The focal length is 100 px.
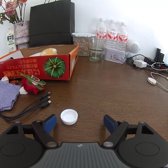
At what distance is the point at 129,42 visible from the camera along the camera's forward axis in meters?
0.473

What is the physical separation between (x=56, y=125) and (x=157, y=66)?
2.114 ft

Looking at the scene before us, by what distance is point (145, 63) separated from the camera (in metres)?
0.432

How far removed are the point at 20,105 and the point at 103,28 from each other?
1.671 feet

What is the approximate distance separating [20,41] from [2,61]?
318 millimetres

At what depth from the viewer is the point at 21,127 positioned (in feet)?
0.218

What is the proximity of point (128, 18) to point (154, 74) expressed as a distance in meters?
0.359

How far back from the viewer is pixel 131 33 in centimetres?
48.4

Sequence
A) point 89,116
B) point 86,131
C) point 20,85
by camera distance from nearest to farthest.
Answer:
point 86,131
point 89,116
point 20,85

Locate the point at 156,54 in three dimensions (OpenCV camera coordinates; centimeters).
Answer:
(50.0, -22.1, 50.1)

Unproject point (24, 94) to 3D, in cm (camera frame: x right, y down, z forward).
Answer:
(-15.4, 2.5, 21.2)

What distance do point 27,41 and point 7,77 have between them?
33.6 cm

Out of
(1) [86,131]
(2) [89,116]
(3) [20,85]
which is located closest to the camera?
(1) [86,131]

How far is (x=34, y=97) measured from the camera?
8.18 inches

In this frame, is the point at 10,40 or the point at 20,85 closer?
the point at 20,85

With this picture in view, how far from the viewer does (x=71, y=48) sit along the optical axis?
0.422 meters

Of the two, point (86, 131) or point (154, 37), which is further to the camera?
point (154, 37)

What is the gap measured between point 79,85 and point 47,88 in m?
0.087

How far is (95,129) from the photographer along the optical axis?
148 mm

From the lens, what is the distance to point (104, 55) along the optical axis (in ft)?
1.584

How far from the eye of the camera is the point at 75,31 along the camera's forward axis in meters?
0.527

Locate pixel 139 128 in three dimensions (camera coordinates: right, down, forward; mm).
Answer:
(52, 39, 71)

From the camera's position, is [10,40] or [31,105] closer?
[31,105]
